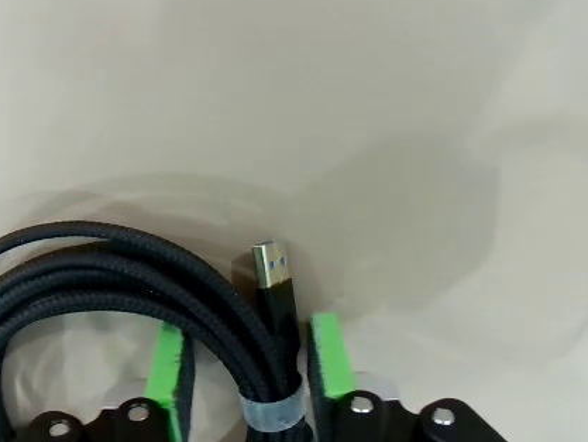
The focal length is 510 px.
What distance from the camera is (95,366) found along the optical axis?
0.16 metres

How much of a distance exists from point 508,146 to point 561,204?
0.03 m

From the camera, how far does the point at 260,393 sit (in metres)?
0.14

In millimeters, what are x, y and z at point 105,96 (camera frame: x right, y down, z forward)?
(-54, -36, 136)

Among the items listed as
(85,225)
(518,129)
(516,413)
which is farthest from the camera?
(516,413)

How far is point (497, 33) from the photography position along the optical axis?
14.5cm

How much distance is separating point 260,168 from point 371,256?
0.04 meters

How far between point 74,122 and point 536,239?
0.506ft

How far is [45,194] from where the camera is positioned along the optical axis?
141mm

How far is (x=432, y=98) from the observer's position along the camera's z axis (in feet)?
0.49

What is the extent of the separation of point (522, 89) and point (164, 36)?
4.41 inches

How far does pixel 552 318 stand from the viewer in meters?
0.17

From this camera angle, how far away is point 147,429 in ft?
0.32

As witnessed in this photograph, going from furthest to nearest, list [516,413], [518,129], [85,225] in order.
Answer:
[516,413] → [518,129] → [85,225]

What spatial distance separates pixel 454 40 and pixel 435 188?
4.6 cm

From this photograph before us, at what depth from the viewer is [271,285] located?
143 mm

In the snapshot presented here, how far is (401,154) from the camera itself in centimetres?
15.1

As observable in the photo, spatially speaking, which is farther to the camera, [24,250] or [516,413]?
[516,413]

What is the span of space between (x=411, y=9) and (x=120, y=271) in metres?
0.11

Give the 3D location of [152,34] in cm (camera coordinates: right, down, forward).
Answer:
(-3.9, -5.3, 13.4)

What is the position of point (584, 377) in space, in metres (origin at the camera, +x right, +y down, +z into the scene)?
(0.122, 0.065, 0.183)

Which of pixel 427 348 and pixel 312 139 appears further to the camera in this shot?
pixel 427 348

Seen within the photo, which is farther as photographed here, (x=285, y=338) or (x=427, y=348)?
(x=427, y=348)
